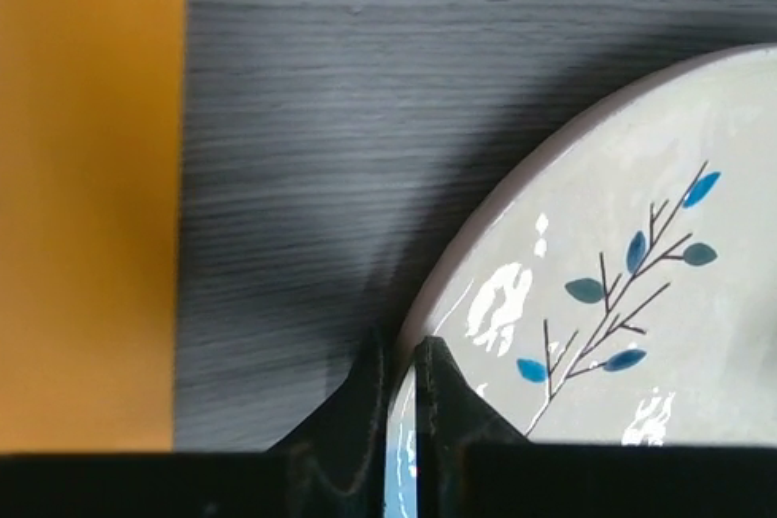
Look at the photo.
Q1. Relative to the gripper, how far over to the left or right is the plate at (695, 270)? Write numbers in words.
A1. Right: eight centimetres.

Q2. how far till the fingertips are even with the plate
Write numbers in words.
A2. Three centimetres.

